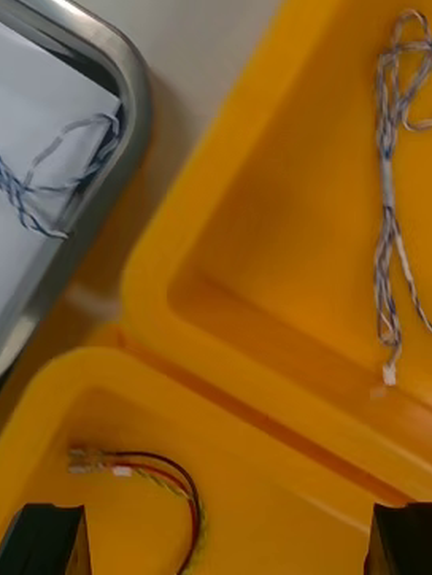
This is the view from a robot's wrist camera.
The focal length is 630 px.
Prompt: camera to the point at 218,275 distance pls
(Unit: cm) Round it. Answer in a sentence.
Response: The z-distance from the camera to the point at 218,275 is 28 cm.

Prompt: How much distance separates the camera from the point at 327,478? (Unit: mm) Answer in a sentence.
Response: Looking through the camera, the point at 327,478 is about 235 mm away.

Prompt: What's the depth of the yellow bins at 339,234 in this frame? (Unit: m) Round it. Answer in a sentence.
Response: The distance between the lens and the yellow bins at 339,234 is 0.28 m.

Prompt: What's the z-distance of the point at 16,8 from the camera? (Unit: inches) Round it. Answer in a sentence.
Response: From the lens, the point at 16,8 is about 10 in away.

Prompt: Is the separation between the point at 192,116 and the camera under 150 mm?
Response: No.

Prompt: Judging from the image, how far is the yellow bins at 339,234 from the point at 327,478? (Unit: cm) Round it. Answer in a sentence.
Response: distance from the yellow bins at 339,234 to the point at 327,478 is roughly 10 cm

